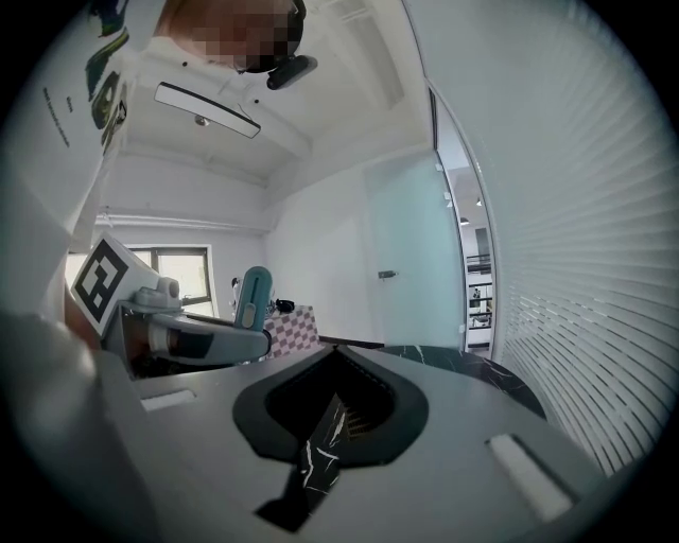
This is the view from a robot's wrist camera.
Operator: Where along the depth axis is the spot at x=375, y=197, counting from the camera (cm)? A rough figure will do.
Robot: The spot at x=375, y=197 has a depth from the camera of 194 centimetres.
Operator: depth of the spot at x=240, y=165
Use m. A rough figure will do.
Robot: From where the picture was taken, the spot at x=240, y=165 is about 2.58 metres away.
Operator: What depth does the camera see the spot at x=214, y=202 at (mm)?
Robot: The spot at x=214, y=202 is at a depth of 2217 millimetres.
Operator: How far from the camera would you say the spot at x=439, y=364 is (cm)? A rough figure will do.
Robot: Relative to the camera, the spot at x=439, y=364 sits at a depth of 51 centimetres.
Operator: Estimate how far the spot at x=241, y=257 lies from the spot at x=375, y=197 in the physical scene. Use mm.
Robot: The straight-line distance between the spot at x=375, y=197 and the spot at x=241, y=257 is 2640 millimetres.
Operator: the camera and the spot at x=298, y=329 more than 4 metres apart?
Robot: no
